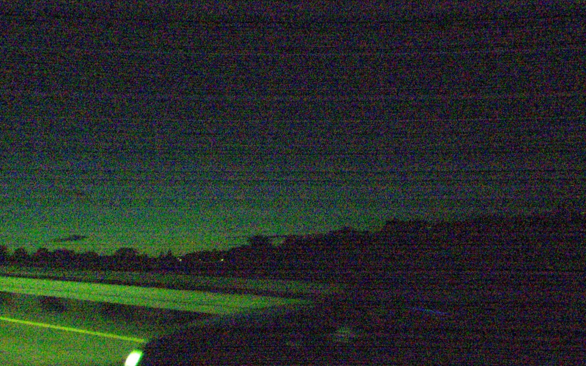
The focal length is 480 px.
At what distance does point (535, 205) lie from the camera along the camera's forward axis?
17.4 feet

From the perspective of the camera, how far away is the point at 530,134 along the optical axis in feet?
16.4

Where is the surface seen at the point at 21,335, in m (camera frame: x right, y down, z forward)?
(-4.15, 2.27, 7.20)

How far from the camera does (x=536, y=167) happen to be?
5246 mm

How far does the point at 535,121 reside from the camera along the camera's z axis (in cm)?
528

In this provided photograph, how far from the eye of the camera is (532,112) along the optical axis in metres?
5.16

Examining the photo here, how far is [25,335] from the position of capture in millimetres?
7208

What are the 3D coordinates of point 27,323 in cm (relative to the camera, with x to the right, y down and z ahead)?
(-463, 238, 825)

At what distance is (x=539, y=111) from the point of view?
537 cm

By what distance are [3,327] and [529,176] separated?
8235 mm

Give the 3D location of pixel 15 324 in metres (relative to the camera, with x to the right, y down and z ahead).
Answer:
(-4.76, 2.35, 8.10)

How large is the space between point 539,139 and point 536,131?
20 centimetres

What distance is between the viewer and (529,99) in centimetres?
524

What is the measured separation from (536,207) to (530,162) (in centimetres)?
49

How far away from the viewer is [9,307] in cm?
1007

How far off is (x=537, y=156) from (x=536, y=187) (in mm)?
508
